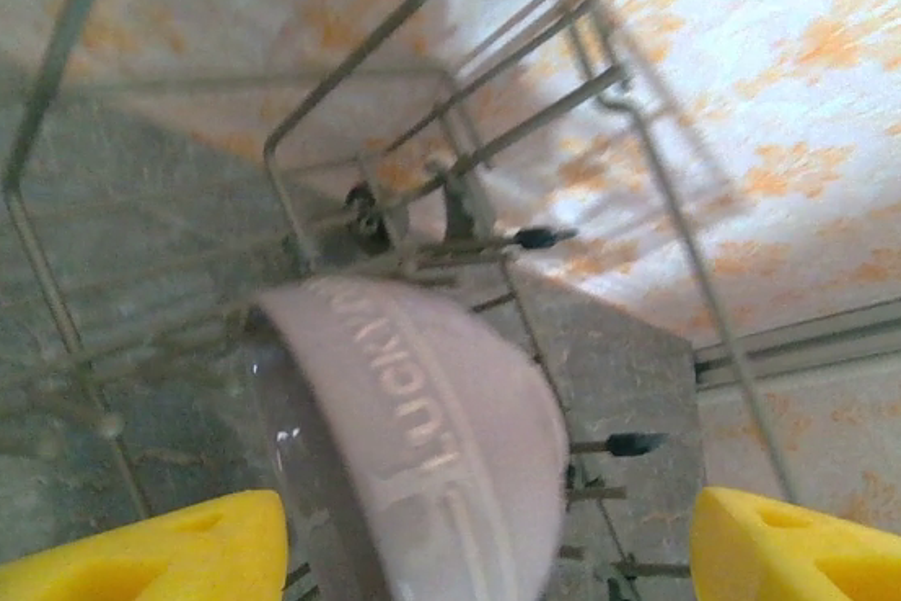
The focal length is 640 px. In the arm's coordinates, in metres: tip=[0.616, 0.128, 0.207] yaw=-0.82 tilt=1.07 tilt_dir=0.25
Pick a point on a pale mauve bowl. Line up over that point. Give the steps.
Pale mauve bowl: at (413, 424)
Where the gripper would land: (366, 528)
Offset right in the picture ≈ 0.008 m
Offset up in the picture ≈ 0.020 m
Picture right, in the arm's axes = (cos(yaw), sin(yaw)) = (cos(-0.82), sin(-0.82)) = (0.682, -0.731)
Picture up, in the arm's axes = (-sin(yaw), cos(yaw)) = (0.731, 0.682)
Move = offset right · picture right + offset up · picture up = 0.008 · (0.682, -0.731) + 0.020 · (0.731, 0.682) = (0.020, 0.008) m
Target = tip + move = (0.616, 0.128) + (0.020, 0.008) = (0.636, 0.136) m
Length of the move = √(0.020² + 0.008²) = 0.022 m
Lined up before the move (within 0.02 m)? 0.022 ≥ 0.02, so no
